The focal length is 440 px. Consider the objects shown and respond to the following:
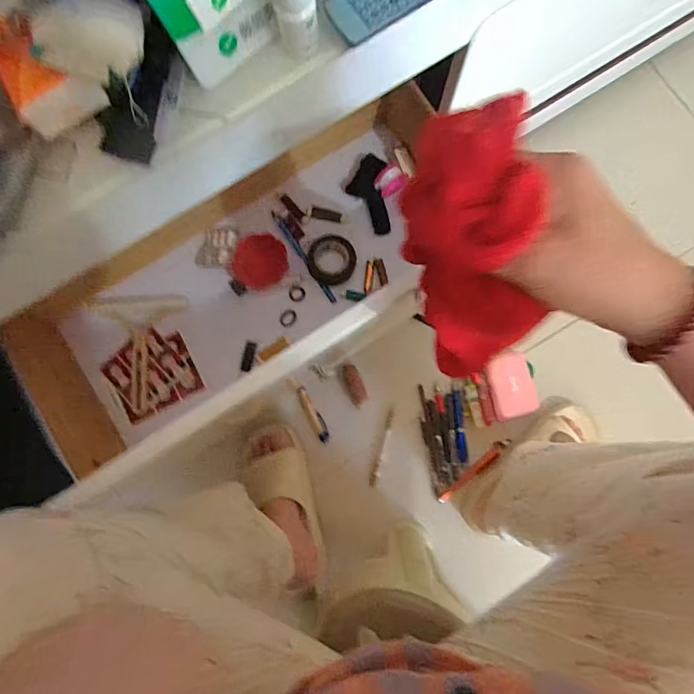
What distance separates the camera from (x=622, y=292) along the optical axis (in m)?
0.21

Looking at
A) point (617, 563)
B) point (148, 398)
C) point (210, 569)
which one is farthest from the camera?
point (148, 398)

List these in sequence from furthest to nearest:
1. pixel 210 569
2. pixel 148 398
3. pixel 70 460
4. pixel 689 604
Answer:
pixel 148 398 → pixel 70 460 → pixel 210 569 → pixel 689 604

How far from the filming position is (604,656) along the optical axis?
32.1 cm

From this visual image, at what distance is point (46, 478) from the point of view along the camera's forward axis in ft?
1.86

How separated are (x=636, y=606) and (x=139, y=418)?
1.741ft

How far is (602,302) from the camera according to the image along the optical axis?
0.704 feet

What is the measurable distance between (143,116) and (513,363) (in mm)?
601

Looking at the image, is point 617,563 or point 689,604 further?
point 617,563

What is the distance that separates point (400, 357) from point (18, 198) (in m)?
0.54

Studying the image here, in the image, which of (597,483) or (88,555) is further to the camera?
(597,483)

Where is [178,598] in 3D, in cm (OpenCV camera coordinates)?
(-13.3, 19.7, 34.7)

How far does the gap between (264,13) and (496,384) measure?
572 millimetres

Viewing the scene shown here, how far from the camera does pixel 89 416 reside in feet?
1.77

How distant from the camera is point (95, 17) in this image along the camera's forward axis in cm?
27.9

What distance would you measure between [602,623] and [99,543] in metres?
0.38

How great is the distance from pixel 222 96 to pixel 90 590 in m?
0.37

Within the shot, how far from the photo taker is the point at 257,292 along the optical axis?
0.58 m

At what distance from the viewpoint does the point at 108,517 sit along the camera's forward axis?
353mm

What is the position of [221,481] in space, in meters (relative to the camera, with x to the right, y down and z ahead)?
(-0.155, 0.166, 0.544)

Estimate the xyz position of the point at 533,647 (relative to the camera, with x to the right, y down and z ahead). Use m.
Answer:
(0.154, 0.249, 0.365)

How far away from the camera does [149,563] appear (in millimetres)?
346
